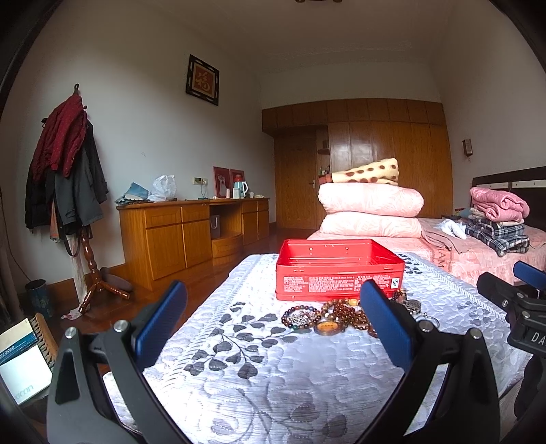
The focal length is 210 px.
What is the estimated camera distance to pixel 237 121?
3.220m

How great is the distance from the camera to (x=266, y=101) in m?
3.889

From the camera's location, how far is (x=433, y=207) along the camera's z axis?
9.552 ft

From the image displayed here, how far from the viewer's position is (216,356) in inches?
8.17

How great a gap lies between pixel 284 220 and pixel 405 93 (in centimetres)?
374.4

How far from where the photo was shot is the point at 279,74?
12.033 feet

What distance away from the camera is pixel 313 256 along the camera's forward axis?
0.570m

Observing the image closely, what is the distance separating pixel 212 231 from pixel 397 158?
3.212 meters

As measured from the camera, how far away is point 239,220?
262.1cm

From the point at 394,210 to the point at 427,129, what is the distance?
311.7 centimetres

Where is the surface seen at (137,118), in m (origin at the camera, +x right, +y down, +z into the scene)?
(-1.358, -1.052, 1.560)

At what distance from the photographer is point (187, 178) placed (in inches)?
91.62

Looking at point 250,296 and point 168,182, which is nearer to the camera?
point 250,296

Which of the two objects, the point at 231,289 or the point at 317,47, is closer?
the point at 231,289

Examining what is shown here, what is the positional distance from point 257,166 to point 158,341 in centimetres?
402.2

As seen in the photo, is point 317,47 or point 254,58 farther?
point 254,58

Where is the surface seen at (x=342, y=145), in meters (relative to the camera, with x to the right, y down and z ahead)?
(1.241, -1.420, 3.451)

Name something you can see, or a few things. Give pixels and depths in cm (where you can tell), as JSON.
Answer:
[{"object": "wooden sideboard", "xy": [184, 236], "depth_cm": 174.5}, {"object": "multicoloured bead bracelet", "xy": [301, 318]}, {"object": "quilted white cover", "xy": [273, 376], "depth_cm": 17.8}, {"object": "amber oval pendant", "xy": [328, 327], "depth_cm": 25.7}]
